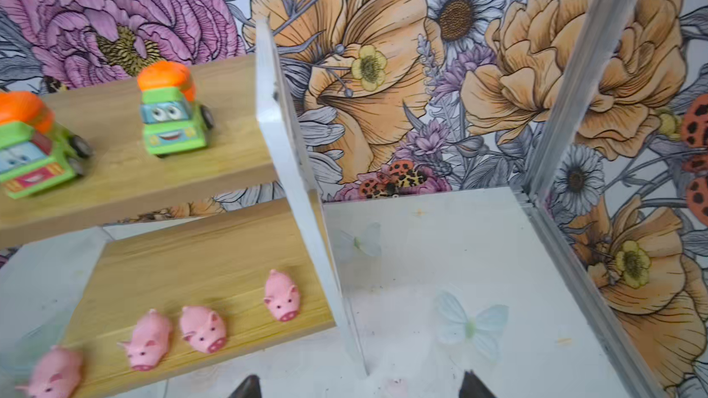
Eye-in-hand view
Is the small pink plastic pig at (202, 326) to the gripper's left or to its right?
left
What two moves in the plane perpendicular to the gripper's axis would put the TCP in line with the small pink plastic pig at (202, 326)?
13.8 cm left, 10.1 cm down
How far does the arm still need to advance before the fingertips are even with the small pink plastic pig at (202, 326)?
~13.0 cm
